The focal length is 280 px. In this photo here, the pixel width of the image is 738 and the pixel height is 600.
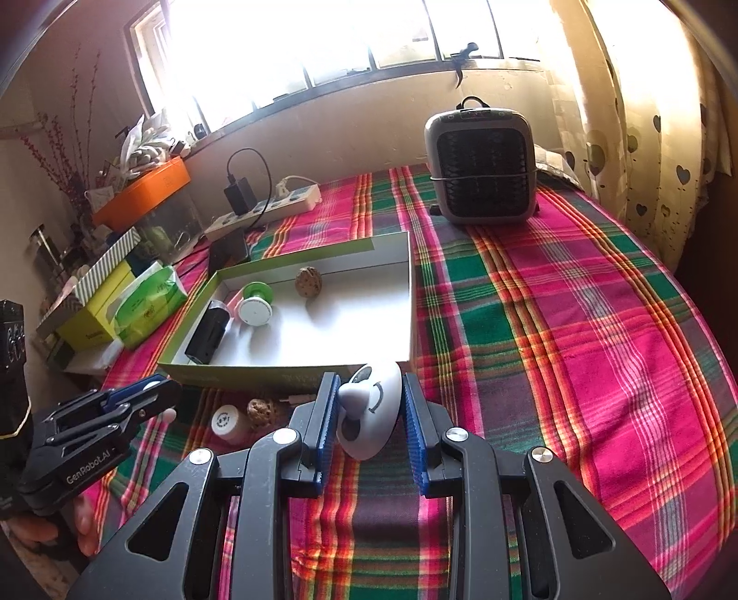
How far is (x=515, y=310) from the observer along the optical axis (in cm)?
20.5

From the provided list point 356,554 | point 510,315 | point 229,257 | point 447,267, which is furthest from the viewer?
point 229,257

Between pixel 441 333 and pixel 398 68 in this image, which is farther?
pixel 398 68

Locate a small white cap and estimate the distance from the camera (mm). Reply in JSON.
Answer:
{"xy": [226, 422], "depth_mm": 178}

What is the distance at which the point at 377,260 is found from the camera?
28.4 cm

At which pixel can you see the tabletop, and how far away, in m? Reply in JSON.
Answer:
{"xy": [577, 323], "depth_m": 0.177}

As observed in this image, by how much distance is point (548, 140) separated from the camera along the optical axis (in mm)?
459

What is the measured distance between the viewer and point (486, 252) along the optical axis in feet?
0.863

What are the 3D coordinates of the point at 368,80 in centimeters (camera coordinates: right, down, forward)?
(0.2, -46.5, 43.8)

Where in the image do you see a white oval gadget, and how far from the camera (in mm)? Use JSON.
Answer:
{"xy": [373, 406], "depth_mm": 105}

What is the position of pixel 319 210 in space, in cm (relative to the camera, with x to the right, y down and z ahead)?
(-8.1, -16.9, 46.0)

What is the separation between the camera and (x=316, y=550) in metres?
0.118

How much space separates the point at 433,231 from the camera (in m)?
0.318

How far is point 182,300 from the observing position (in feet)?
1.178

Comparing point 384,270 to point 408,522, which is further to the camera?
point 384,270

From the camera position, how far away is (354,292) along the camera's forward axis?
270 millimetres

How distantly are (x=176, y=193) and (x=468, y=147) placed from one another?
0.649 meters

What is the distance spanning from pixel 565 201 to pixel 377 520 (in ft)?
1.383

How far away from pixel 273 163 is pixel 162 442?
59.6 centimetres

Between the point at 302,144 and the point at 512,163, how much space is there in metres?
0.472
